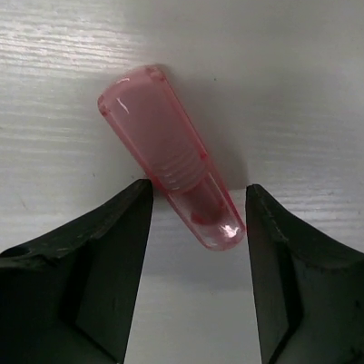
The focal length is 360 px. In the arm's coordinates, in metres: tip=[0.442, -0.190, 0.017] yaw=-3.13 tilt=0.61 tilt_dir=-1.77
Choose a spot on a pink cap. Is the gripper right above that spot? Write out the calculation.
Pink cap: at (170, 155)
Spot straight below the gripper: (196, 189)
Gap right in the picture ≈ -0.011 m
Gap up in the picture ≈ 0.017 m
Picture right, in the arm's axes = (cos(yaw), sin(yaw)) = (cos(-3.13), sin(-3.13)) = (-1.000, -0.012)
Picture up, in the arm's axes = (-sin(yaw), cos(yaw)) = (0.012, -1.000)
Move = gap right * picture right + gap up * picture up = -0.011 * (-1.000, -0.012) + 0.017 * (0.012, -1.000) = (0.011, -0.017) m
New position = tip + move = (0.442, -0.190) + (0.011, -0.017) = (0.453, -0.207) m
Length of the move = sqrt(0.011^2 + (-0.017)^2) = 0.02025 m
Lined up (within 0.02 m)? 0.02025 >= 0.02, so no
